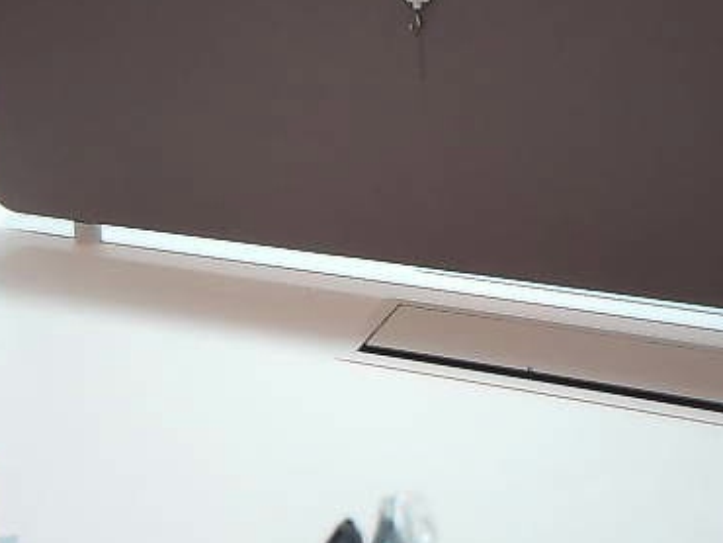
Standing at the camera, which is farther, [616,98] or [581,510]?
[616,98]

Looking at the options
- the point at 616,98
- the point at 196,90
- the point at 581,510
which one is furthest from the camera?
the point at 196,90

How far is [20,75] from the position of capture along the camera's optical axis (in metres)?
0.806

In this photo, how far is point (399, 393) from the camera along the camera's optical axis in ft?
1.899

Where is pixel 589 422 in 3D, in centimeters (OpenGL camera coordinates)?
(13.9, -9.3, -54.3)

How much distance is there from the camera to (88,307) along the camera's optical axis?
0.708m

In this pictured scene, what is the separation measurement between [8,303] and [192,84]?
221mm

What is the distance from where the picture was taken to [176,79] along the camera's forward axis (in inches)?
29.64

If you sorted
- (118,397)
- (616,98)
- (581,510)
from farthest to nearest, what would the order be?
1. (616,98)
2. (118,397)
3. (581,510)

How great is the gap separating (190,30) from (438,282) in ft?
0.963

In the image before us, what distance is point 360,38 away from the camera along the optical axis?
684mm

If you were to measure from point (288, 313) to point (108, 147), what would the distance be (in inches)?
9.44

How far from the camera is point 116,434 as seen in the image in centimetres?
53.5

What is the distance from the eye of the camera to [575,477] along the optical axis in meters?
0.489

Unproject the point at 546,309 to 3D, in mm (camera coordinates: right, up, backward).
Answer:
(148, -31, -706)

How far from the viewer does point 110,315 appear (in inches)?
27.27

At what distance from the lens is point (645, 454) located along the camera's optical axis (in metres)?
0.509

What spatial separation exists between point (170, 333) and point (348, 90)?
0.748 feet

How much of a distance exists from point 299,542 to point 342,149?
36.0 centimetres

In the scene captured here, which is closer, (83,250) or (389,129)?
(389,129)

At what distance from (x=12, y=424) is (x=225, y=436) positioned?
0.401 ft

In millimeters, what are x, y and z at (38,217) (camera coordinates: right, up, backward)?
(-318, 55, -922)

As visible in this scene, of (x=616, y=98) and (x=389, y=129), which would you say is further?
(x=389, y=129)
